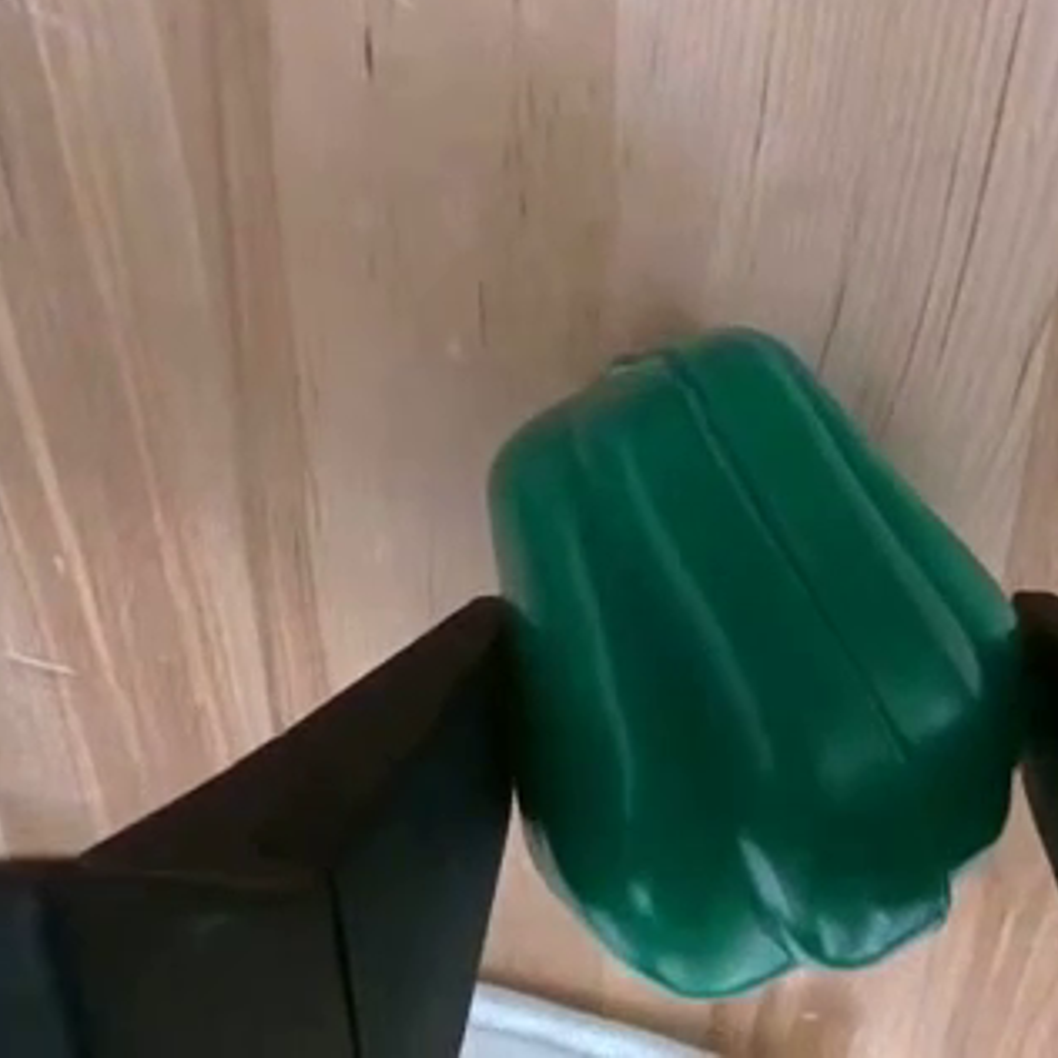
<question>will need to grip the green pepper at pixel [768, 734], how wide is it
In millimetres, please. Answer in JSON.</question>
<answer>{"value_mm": 42}</answer>
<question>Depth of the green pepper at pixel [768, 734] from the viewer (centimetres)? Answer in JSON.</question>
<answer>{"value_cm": 8.2}</answer>
